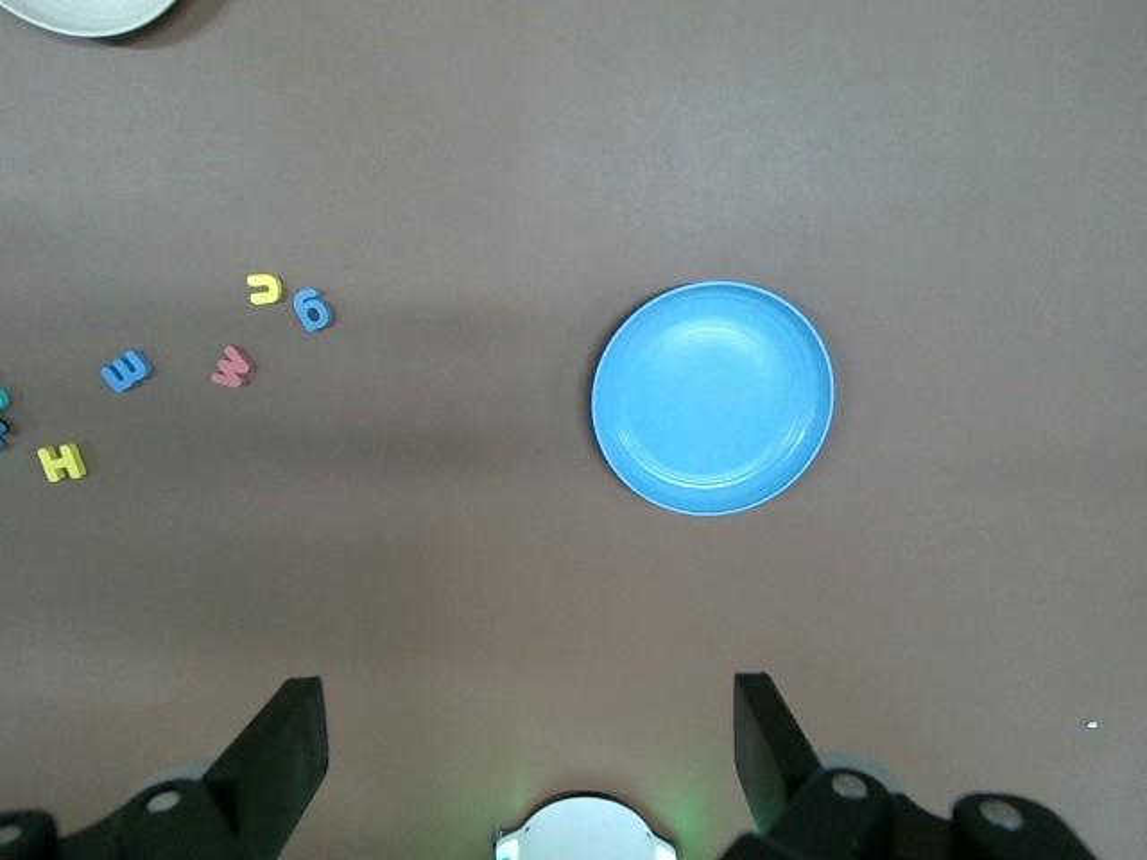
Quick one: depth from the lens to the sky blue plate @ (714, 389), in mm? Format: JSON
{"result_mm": 580}
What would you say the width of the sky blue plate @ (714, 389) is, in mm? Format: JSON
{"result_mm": 196}
